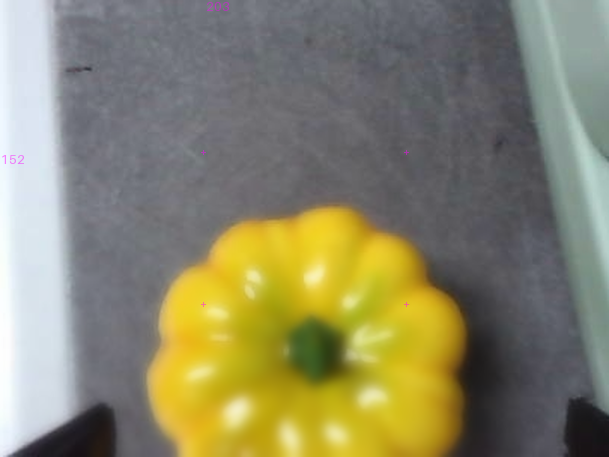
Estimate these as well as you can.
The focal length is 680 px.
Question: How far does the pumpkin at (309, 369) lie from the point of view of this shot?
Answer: 15.1 centimeters

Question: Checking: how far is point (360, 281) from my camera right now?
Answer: 16.2 centimeters

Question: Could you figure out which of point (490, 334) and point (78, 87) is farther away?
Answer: point (78, 87)

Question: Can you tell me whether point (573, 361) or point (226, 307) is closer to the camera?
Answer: point (226, 307)

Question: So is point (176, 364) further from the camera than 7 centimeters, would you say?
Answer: yep

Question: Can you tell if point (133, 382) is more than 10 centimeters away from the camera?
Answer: yep

